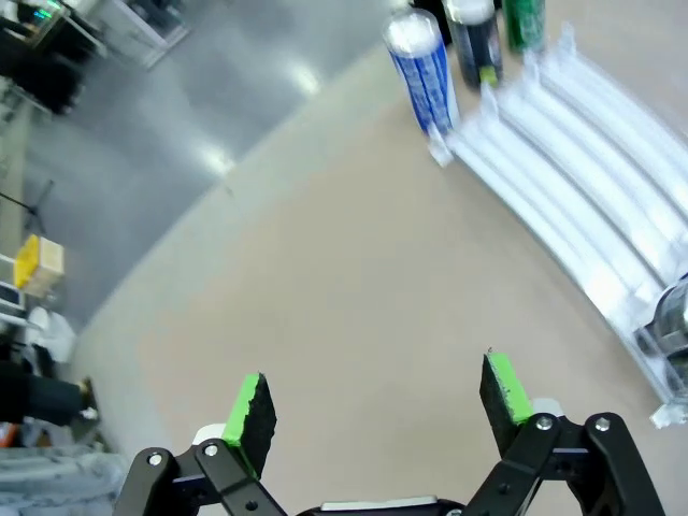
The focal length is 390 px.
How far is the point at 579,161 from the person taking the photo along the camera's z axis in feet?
1.174

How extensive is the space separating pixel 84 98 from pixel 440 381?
3974 millimetres

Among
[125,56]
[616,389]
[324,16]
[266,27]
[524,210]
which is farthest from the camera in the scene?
[125,56]

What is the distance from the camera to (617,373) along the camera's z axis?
0.299m

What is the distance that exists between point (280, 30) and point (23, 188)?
3.120 metres

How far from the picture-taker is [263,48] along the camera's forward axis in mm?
2003

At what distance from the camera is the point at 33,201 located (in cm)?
272.2

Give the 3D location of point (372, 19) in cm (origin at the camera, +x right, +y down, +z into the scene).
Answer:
(15.3, -128.7, 178.0)

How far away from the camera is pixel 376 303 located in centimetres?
40.9

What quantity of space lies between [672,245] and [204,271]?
167.5 centimetres

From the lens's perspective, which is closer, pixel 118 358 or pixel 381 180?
pixel 381 180

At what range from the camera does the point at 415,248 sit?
0.409 meters

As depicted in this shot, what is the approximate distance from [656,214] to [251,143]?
175.5 cm

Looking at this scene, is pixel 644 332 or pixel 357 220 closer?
pixel 644 332

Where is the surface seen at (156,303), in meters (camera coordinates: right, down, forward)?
(-0.904, 0.194, 1.732)

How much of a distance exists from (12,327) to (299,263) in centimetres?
281.7

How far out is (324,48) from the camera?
1829 mm

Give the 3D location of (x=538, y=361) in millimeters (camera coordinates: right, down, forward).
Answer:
(186, 94, 333)

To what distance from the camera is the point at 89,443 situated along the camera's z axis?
1614 mm

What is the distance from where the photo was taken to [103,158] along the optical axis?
233.6 centimetres

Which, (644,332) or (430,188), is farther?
(430,188)

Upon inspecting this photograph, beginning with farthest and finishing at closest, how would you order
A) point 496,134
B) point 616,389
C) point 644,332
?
point 496,134 > point 616,389 > point 644,332

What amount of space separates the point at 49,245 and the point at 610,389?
9.726 feet
